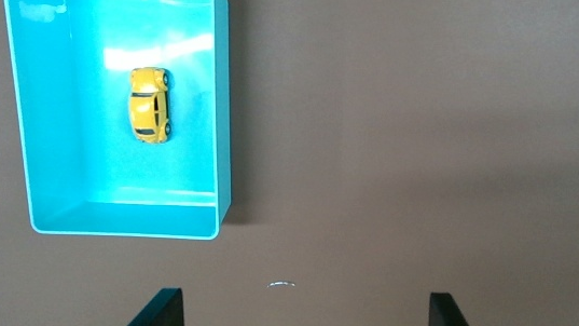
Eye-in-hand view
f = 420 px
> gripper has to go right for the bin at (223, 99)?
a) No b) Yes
a)
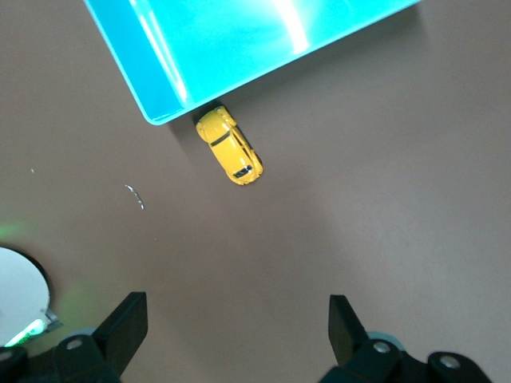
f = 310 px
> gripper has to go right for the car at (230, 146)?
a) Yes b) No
b)
